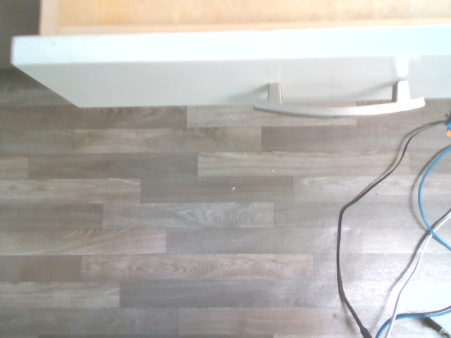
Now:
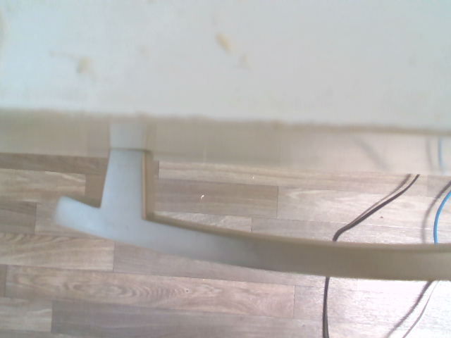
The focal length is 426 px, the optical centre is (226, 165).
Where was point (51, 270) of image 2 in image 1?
[117, 256]
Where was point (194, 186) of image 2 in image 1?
[226, 180]
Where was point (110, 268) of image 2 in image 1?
[165, 251]
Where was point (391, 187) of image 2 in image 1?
[381, 170]
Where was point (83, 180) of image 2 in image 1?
[139, 183]
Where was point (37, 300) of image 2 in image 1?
[107, 282]
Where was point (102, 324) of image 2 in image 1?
[161, 297]
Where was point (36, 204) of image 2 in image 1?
[102, 205]
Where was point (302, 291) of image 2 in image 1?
[319, 257]
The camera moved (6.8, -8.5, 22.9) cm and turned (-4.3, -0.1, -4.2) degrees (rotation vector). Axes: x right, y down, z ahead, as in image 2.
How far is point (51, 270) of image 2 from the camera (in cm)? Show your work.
Same point in image 1: (117, 256)
Lens distortion: small
Corrected for the turn = (117, 256) rotated by (4.3, 0.1, 4.2) degrees = (114, 215)
Parallax in x = 114 - 51 = 63 px
Pixels from centre = 114 - 226 = -112 px
Depth = (focal length × move right - pixels from centre × move ahead) / parallax = (426 × 6.8 - (-112) × 22.9) / 63 = (2896.8 - (-2564.8)) / 63 = 5461.6 / 63 = 86.7 cm
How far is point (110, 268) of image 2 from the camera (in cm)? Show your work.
Same point in image 1: (165, 251)
Lens distortion: small
Corrected for the turn = (165, 251) rotated by (4.3, 0.1, 4.2) degrees = (162, 214)
Parallax in y = 214 - 268 = -54 px
Pixels from centre = 214 - 165 = 49 px
Depth = (focal length × move down - pixels from centre × move ahead) / parallax = (426 × (-8.5) - 49 × 22.9) / (-54) = (-3621 - 1122.1) / (-54) = -4743.1 / (-54) = 87.8 cm
